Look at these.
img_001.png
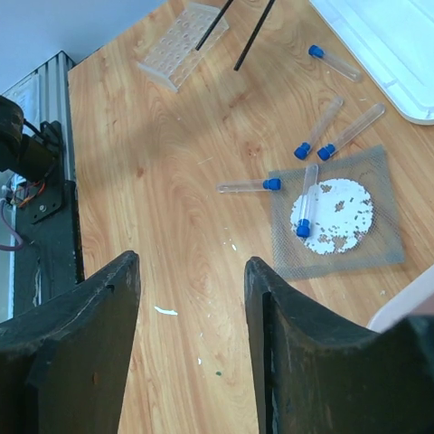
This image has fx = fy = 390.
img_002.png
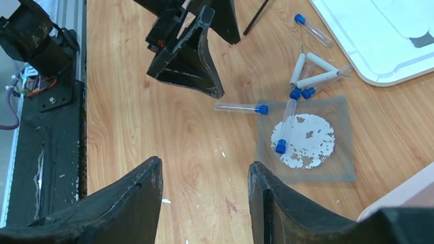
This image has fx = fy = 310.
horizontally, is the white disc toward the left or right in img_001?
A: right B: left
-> A: right
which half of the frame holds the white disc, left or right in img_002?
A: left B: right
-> B: right
